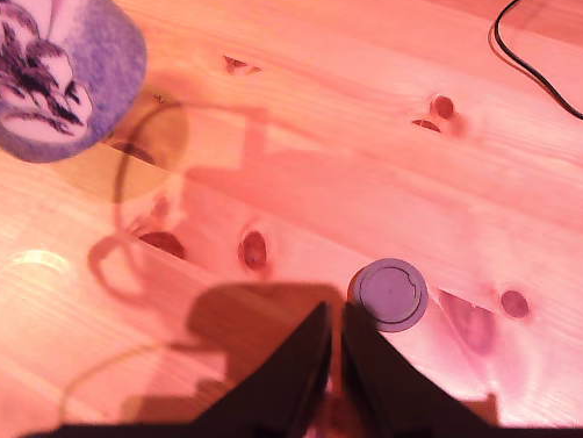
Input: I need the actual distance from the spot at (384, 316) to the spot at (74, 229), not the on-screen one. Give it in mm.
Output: 206
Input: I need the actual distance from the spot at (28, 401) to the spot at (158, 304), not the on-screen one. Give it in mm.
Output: 87
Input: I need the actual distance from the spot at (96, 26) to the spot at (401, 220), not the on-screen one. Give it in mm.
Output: 189
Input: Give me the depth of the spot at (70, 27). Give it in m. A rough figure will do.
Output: 0.20
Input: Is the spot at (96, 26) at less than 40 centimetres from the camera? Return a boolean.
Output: True
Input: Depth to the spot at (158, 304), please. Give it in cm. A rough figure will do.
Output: 32
